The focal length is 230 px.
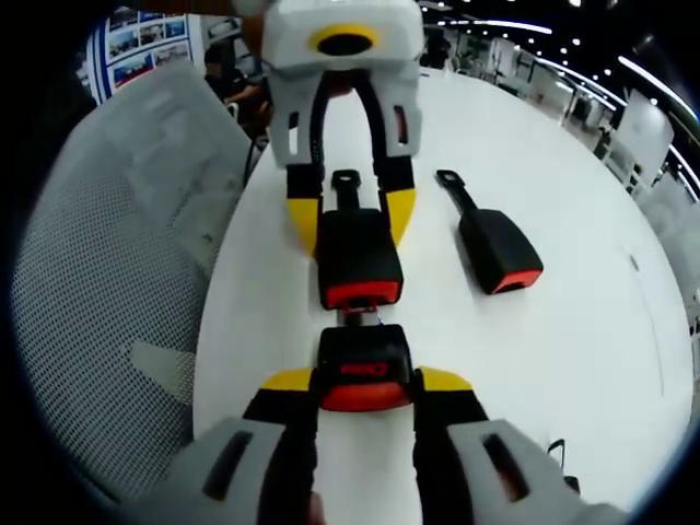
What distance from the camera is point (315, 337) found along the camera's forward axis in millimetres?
140

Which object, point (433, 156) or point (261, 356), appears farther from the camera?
point (433, 156)

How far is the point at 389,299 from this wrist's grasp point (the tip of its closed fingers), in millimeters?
48

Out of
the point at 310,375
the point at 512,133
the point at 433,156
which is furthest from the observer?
the point at 512,133

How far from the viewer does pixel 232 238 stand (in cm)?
18.5

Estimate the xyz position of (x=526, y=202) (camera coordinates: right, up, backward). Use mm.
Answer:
(210, 81, -223)

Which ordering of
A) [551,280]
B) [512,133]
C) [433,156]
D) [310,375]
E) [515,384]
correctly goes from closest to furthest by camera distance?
[310,375] → [515,384] → [551,280] → [433,156] → [512,133]

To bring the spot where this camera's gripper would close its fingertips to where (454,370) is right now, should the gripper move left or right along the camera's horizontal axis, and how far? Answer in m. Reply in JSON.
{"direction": "right", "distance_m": 0.057}

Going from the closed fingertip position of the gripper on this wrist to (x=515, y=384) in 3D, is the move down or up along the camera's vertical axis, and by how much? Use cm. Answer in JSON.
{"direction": "down", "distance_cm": 1.9}

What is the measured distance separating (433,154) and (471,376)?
0.263 meters

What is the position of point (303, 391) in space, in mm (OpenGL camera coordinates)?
(-21, -49, -80)

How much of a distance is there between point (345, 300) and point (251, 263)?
0.087m

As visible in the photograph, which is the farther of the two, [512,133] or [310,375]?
[512,133]

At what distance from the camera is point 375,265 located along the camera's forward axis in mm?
134

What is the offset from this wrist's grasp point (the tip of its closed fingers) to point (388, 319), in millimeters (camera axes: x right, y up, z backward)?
(16, 28, -21)

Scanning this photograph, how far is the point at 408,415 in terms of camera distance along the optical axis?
113mm

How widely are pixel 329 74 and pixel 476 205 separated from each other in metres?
0.185

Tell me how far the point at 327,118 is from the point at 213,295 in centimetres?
34.0

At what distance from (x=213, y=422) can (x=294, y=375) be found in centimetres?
8.4

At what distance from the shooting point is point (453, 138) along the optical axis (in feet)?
1.011

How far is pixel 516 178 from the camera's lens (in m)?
0.254

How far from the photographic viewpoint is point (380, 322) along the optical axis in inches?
5.45

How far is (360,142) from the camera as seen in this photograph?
0.919 ft

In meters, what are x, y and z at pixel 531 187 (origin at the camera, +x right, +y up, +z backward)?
(0.246, 0.114, -0.246)

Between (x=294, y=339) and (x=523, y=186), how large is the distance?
32.9 cm

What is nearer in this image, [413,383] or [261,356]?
[413,383]

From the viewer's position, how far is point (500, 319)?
0.144 meters
